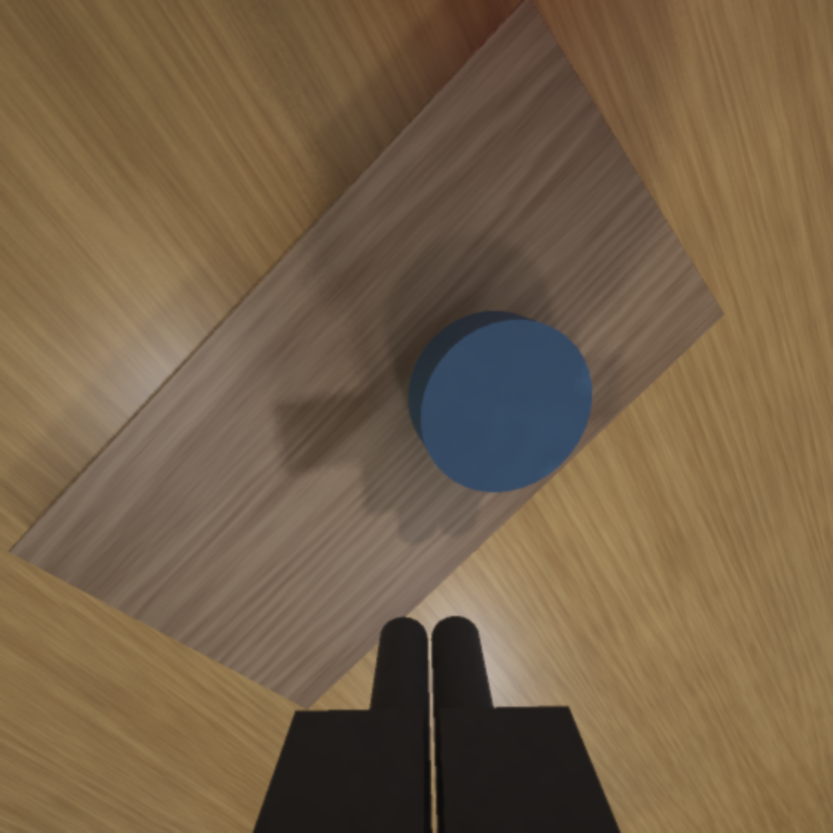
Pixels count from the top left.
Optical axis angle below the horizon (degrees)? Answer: 67 degrees
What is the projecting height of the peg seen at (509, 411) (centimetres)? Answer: 1.5 centimetres
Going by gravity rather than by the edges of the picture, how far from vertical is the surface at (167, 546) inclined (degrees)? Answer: 90 degrees
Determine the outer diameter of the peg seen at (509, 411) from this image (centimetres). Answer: 4.6 centimetres
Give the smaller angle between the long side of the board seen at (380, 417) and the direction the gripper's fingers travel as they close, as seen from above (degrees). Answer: 42 degrees
